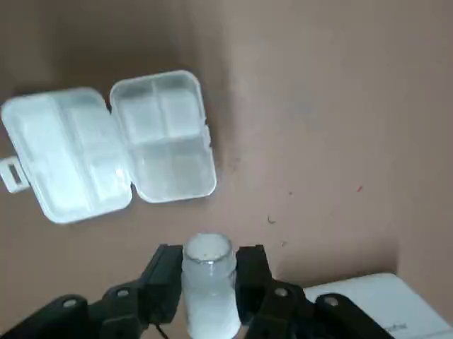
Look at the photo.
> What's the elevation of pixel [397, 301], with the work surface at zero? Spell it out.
Five centimetres
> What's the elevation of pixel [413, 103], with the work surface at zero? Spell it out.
Zero centimetres
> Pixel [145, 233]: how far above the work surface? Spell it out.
Zero centimetres
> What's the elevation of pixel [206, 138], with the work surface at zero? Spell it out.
Three centimetres
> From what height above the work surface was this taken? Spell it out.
Twenty-five centimetres
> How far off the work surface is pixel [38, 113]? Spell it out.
Two centimetres
